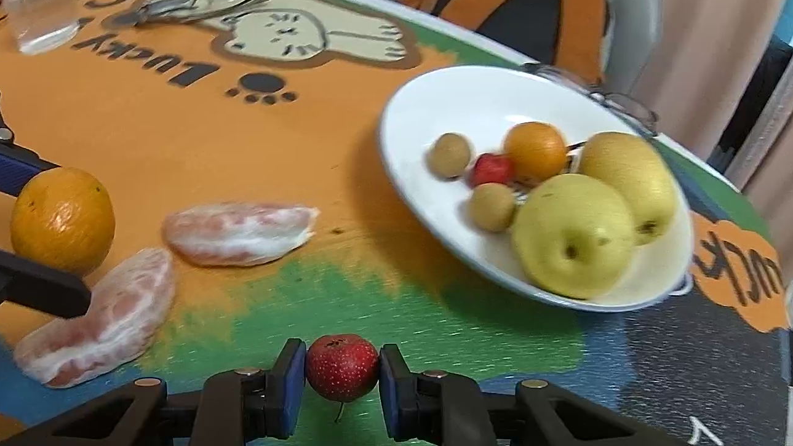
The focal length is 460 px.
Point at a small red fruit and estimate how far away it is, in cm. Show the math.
Position in the image: (340, 364)
Opposite edges: (342, 334), (342, 402)
Size in the image = 402 - 334 = 68 px
Real size ~ 2.1 cm
Distance = focal length * real size / size in the image = 460 * 2.1 / 68 = 14.2 cm
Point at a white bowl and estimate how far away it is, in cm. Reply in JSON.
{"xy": [477, 103], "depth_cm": 29.9}
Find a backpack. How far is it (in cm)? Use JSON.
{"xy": [532, 3], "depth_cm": 58.5}
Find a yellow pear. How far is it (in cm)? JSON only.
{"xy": [624, 162], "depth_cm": 21.5}
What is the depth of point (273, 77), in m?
0.339
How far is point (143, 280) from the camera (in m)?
0.187
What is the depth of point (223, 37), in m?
0.383
